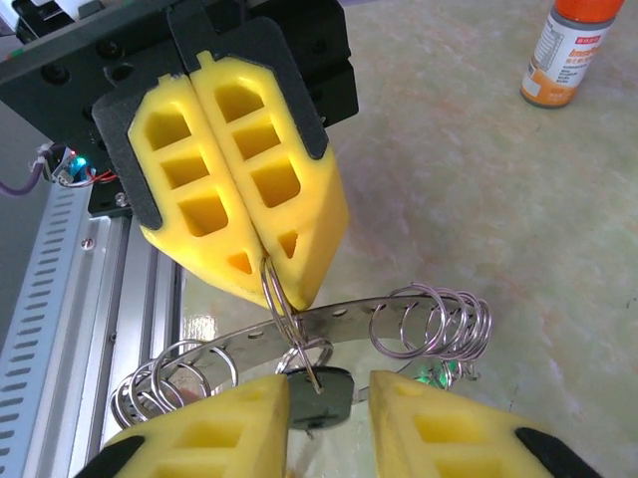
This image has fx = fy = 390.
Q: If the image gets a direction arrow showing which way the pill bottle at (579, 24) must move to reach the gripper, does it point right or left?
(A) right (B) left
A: (B)
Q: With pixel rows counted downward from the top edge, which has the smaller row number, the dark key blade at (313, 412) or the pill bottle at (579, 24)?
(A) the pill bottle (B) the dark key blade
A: (A)
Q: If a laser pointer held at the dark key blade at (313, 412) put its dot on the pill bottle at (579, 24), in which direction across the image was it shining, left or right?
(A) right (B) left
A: (A)
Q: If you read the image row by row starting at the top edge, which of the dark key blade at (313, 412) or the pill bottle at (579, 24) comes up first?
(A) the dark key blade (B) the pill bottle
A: (B)
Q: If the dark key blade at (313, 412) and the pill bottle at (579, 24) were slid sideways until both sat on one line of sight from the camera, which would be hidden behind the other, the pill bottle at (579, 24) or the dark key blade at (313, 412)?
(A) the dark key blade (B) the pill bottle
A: (B)
